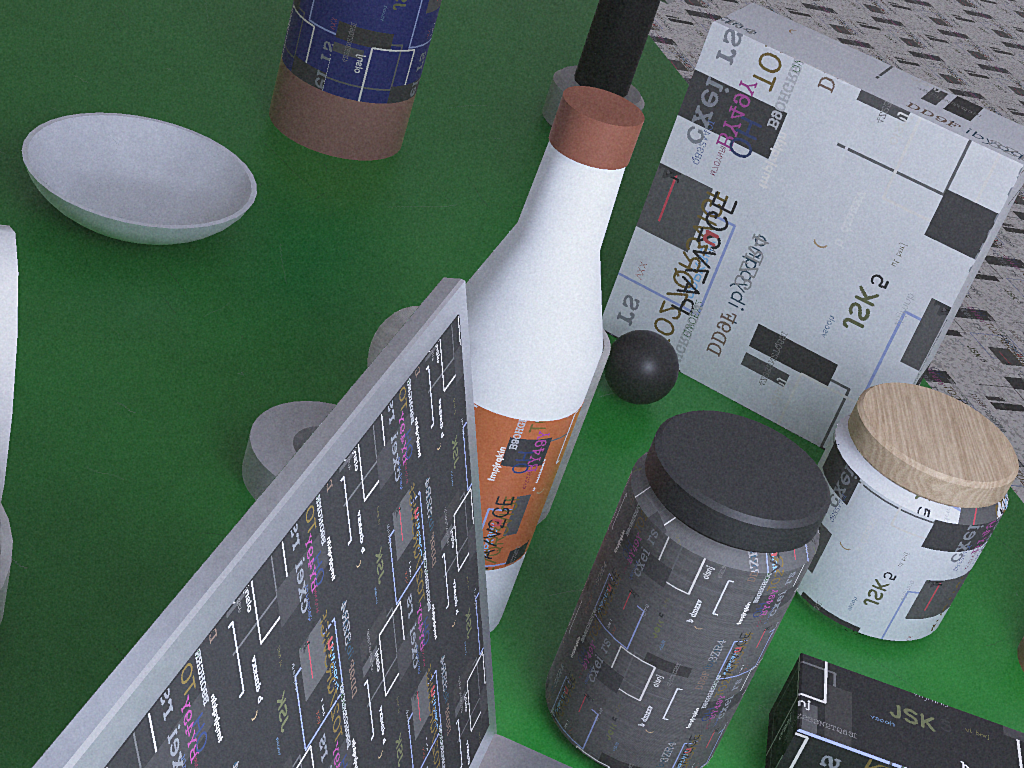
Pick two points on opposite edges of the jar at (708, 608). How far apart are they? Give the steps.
True size ≈ 7.1 cm
Opposite edges: (598, 553), (771, 639)
Apparent size = √((771 − 598)² + (639 − 553)²) = 193 px
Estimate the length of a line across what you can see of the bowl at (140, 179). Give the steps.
True size ≈ 12.0 cm
Opposite edges: (23, 156), (253, 202)
Apparent size = √((253 − 23)² + (202 − 156)²) = 235 px
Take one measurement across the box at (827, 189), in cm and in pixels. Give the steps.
True size ≈ 19.7 cm
Opposite edges: (732, 399), (885, 64)
Apparent size = √((885 − 732)² + (399 − 64)²) = 368 px
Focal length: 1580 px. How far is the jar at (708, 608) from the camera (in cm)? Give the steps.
Depth = focal length × true size ÷ apparent size = 1580 × 7.1 ÷ 193 = 58.1 cm
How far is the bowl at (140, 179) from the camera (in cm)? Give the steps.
Depth = focal length × true size ÷ apparent size = 1580 × 12.0 ÷ 235 = 80.7 cm
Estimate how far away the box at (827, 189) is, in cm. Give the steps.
Depth = focal length × true size ÷ apparent size = 1580 × 19.7 ÷ 368 = 84.6 cm
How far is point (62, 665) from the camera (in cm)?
58.0
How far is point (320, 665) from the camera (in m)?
0.425
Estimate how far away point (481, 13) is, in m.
1.277
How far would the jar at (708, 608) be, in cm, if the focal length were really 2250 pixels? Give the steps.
Depth = focal length × true size ÷ apparent size = 2250 × 7.1 ÷ 193 = 82.8 cm
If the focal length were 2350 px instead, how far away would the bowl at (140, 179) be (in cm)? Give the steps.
Depth = focal length × true size ÷ apparent size = 2350 × 12.0 ÷ 235 = 120.0 cm
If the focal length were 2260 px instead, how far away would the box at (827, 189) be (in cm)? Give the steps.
Depth = focal length × true size ÷ apparent size = 2260 × 19.7 ÷ 368 = 121.0 cm
